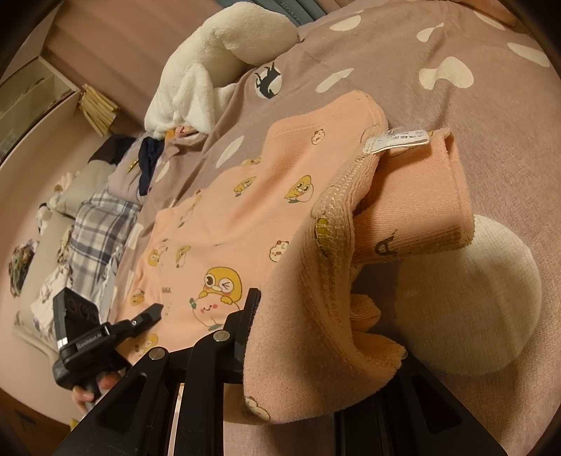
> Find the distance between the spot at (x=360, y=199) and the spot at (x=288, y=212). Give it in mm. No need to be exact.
Just about 67 mm.
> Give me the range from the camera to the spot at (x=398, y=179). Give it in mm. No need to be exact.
Roughly 66 mm from the viewpoint.
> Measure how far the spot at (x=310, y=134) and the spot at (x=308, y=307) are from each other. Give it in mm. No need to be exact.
The distance is about 128 mm.
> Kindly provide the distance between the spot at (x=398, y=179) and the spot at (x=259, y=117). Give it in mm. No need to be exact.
They're about 314 mm apart.
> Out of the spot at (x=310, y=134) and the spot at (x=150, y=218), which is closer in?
That would be the spot at (x=310, y=134).
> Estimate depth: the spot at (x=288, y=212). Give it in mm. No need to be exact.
It's roughly 128 mm from the lens.
